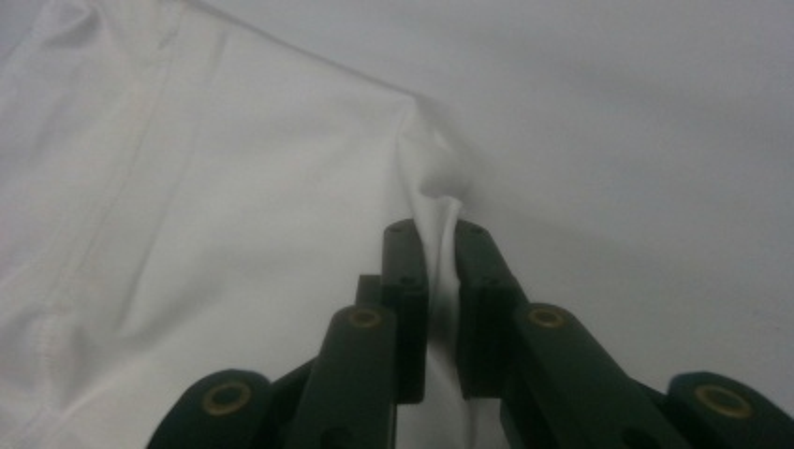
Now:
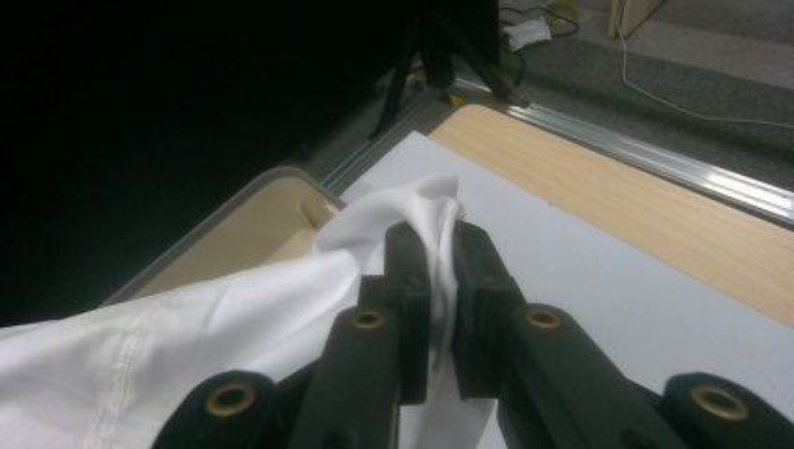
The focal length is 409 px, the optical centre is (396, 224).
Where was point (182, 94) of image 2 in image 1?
out of view
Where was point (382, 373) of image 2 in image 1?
on the gripper
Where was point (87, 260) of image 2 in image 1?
out of view
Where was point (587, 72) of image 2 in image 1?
out of view
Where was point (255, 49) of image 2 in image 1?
out of view
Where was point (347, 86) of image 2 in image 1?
out of view
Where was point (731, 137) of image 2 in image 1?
out of view
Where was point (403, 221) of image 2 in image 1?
moved
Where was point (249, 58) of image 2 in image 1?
out of view
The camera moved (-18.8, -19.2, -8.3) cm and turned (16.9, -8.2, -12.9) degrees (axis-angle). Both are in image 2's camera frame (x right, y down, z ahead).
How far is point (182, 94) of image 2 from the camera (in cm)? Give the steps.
In image 1: out of view, so can't triangulate
Depth by eye: about 113.7 cm
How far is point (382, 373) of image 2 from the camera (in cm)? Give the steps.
In image 1: it moves with the camera, so can't triangulate
Depth by eye: about 5.5 cm
